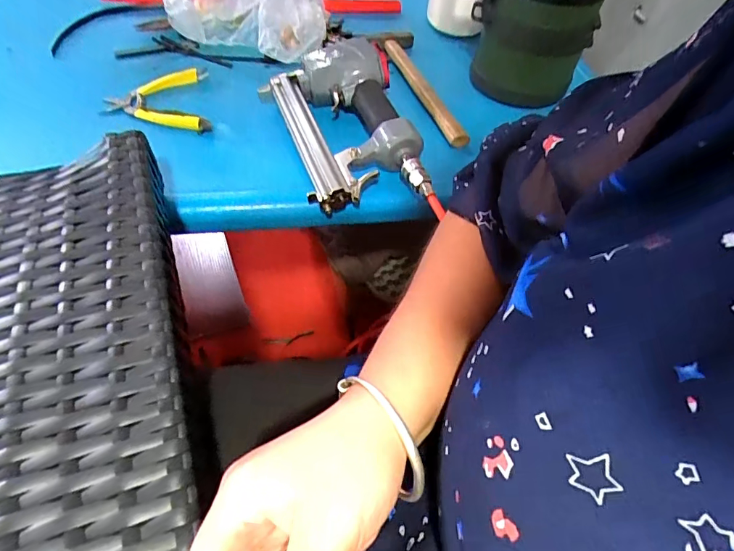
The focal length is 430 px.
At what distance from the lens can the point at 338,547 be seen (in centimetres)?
17.8

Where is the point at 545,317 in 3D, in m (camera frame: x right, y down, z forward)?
(0.069, 0.016, 0.169)

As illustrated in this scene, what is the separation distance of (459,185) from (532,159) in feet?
0.224

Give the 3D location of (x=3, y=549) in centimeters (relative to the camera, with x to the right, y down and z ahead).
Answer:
(-17.7, 13.4, 21.2)

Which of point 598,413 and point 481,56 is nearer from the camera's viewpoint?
point 598,413

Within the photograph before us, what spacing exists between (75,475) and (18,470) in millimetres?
30

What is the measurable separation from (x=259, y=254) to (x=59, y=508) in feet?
2.758

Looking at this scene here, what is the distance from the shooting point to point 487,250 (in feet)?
0.952

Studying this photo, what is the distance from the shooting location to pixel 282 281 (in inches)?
42.35

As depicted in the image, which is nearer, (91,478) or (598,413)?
(598,413)

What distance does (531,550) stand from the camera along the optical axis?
14.3cm

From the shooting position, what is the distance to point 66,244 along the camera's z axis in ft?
1.051

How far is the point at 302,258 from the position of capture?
3.409 feet

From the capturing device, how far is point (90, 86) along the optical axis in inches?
23.58

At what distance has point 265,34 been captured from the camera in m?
0.589

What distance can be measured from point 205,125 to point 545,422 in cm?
50.7

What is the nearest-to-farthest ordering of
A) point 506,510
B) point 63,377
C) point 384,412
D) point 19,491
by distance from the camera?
point 506,510 < point 384,412 < point 19,491 < point 63,377

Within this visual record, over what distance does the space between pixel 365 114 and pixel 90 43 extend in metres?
0.410

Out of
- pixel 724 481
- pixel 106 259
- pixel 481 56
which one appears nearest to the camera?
pixel 724 481

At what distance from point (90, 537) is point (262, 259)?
856 mm

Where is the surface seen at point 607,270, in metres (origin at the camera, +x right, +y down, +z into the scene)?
(0.083, -0.002, 0.150)

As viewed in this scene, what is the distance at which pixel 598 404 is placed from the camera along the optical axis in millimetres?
147

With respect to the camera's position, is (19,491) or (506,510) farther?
(19,491)
